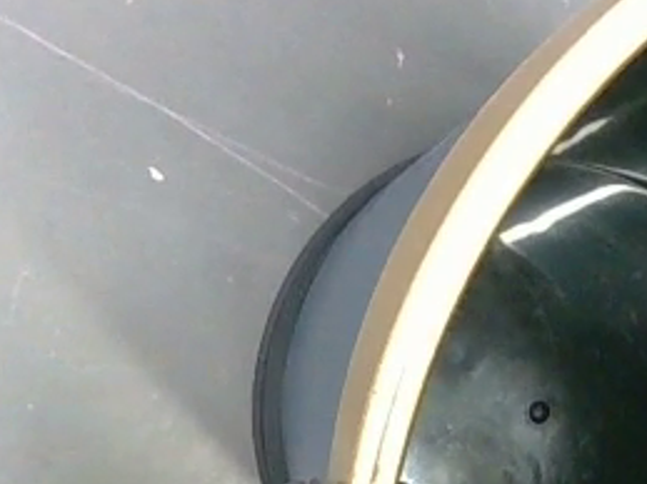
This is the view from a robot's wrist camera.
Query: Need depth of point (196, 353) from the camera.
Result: Roughly 405 mm.
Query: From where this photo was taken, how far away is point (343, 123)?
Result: Roughly 420 mm.
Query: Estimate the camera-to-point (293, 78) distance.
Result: Roughly 419 mm.
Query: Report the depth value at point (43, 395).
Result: Roughly 396 mm.
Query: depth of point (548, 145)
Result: Roughly 124 mm.
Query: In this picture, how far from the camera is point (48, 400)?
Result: Roughly 396 mm.
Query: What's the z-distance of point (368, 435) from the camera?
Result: Roughly 124 mm.
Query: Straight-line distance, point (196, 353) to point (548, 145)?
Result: Roughly 298 mm.
